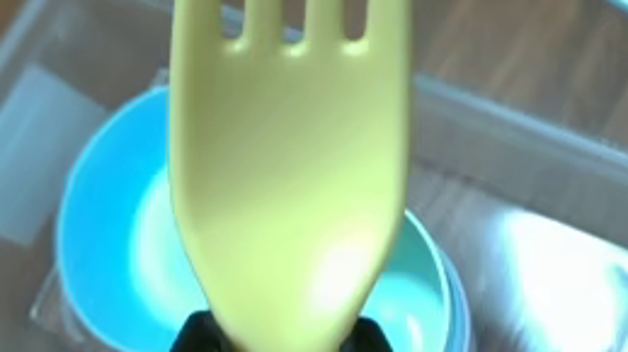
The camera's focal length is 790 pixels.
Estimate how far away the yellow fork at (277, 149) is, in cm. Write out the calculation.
Physical span: about 2.7 cm
Edges: (170, 149), (408, 149)
Span in the image = 408 - 170 = 238 px
Depth = focal length * physical span / span in the image = 790 * 2.7 / 238 = 9.0 cm
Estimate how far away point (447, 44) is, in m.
0.392
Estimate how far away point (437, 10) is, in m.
0.400
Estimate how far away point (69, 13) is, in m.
0.376
